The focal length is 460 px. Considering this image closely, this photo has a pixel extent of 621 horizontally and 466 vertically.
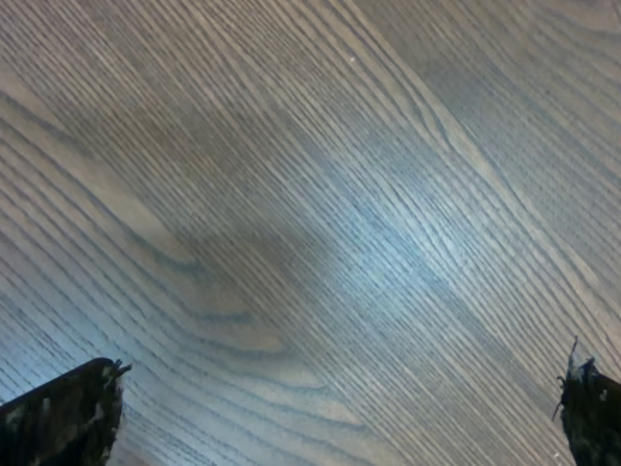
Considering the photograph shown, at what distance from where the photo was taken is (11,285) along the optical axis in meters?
0.25

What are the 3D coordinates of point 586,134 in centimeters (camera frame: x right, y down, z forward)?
(17.1, -6.1, 26.9)

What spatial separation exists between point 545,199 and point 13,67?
0.992 ft

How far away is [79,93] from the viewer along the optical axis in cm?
24.7

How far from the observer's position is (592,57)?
267mm

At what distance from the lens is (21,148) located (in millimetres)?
246

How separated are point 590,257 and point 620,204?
3.9 centimetres

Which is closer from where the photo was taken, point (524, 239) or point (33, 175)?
point (33, 175)

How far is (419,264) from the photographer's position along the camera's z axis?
26.3cm

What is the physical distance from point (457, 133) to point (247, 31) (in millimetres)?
132

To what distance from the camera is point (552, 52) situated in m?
0.27

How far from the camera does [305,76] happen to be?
255 mm

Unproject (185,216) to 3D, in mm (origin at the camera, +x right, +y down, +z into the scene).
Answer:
(-67, -9, 253)

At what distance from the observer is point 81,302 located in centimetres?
25.1

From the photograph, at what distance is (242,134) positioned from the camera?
0.832ft

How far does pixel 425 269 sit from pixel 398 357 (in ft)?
0.18

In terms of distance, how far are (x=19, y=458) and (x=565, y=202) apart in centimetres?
28.6

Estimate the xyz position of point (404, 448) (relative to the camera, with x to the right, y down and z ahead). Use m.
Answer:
(0.055, 0.127, 0.267)

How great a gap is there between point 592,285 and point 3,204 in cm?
33.7
